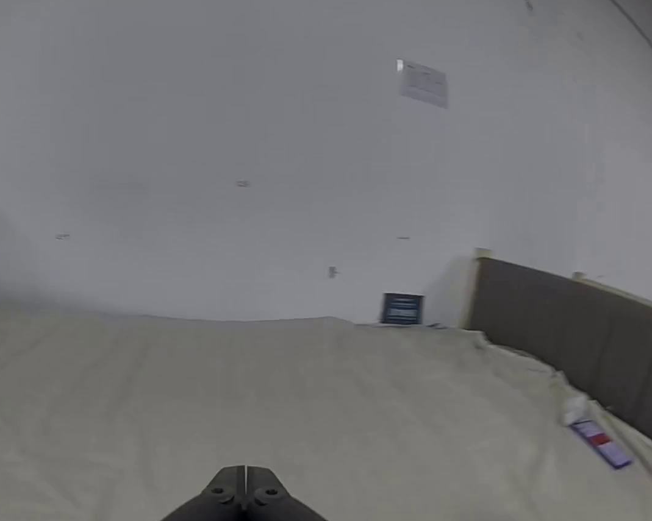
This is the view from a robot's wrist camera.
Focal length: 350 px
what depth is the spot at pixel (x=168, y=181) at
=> The spot at pixel (x=168, y=181) sits about 1063 millimeters away.
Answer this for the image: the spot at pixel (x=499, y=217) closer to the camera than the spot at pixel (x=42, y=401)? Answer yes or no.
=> no
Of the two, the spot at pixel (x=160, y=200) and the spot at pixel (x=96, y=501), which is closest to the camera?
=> It's the spot at pixel (x=96, y=501).
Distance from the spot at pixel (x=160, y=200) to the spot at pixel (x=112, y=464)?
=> About 910 millimeters, straight-line.
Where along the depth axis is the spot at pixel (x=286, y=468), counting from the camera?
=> Depth: 421 millimeters.
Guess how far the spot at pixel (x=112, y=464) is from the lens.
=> Close to 338 millimeters.
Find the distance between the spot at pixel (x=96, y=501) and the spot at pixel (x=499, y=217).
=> ~1626 millimeters
